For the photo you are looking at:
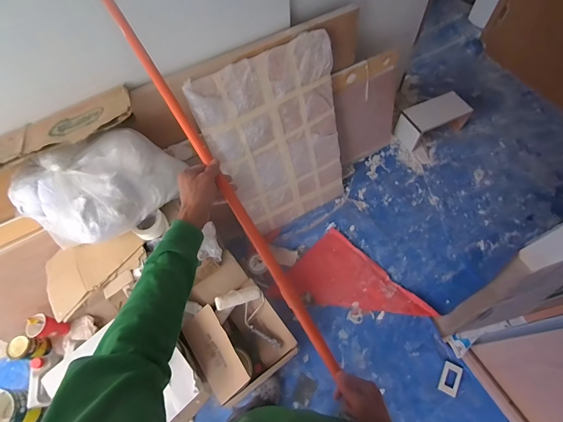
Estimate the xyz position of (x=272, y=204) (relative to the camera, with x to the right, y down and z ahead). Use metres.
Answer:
(-0.045, -0.034, 1.589)

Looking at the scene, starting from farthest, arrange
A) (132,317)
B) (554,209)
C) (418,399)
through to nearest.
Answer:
(554,209) > (418,399) > (132,317)

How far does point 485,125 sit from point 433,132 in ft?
1.10

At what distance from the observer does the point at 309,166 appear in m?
1.59

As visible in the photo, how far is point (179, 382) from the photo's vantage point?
1078 millimetres

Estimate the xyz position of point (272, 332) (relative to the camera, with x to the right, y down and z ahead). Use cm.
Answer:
(-3.9, 50.8, 131.8)

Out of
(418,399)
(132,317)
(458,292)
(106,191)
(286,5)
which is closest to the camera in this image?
(132,317)

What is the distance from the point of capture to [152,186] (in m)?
1.04

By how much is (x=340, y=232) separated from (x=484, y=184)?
910 mm

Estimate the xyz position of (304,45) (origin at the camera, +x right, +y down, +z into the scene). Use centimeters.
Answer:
(8.9, -63.7, 121.0)

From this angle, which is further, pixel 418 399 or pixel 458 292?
pixel 458 292

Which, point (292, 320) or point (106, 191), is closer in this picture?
point (106, 191)

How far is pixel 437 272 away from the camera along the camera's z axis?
63.08 inches

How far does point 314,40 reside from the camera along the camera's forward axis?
1.21m

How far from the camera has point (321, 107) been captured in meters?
1.43

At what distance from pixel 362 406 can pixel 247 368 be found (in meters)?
0.80

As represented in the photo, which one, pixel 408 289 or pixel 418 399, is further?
pixel 408 289

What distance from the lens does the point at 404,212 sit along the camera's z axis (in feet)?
5.79

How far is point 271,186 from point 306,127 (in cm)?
31.9

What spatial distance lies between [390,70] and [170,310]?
156.1 centimetres

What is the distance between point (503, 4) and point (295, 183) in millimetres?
2011

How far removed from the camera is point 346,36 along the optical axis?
1365 millimetres

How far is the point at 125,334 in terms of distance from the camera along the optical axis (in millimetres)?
381
